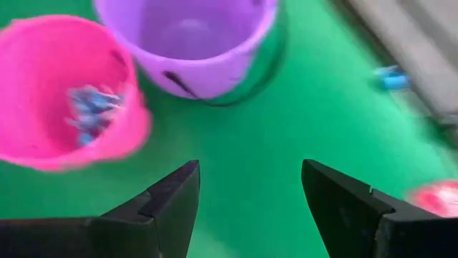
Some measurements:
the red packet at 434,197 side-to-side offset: Right 0.270 meters
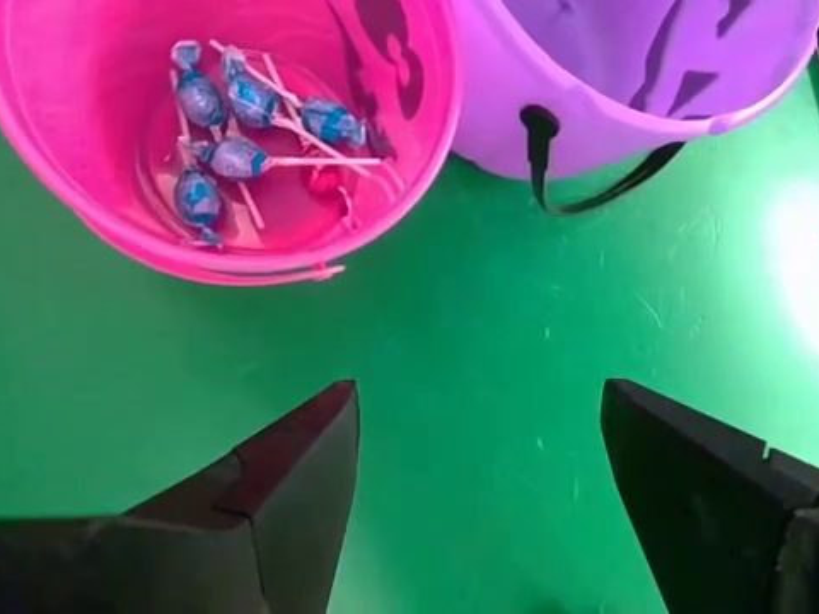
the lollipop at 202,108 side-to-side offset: Left 0.120 meters
